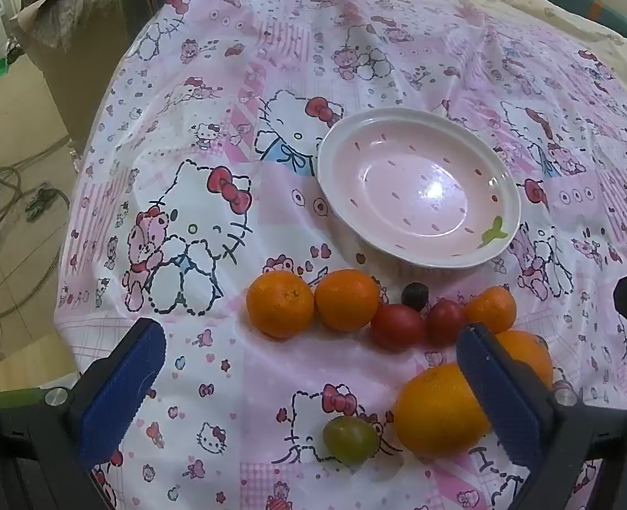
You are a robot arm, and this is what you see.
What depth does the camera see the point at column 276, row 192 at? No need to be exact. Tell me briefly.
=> The depth of the point at column 276, row 192 is 28 cm.
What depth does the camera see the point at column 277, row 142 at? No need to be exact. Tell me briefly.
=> The depth of the point at column 277, row 142 is 31 cm.
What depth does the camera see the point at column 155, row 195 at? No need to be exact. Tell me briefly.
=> The depth of the point at column 155, row 195 is 26 cm.
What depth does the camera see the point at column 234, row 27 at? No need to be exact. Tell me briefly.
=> The depth of the point at column 234, row 27 is 42 cm.
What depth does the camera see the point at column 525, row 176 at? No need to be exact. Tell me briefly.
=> The depth of the point at column 525, row 176 is 32 cm.
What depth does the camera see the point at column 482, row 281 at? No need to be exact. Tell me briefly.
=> The depth of the point at column 482, row 281 is 26 cm.
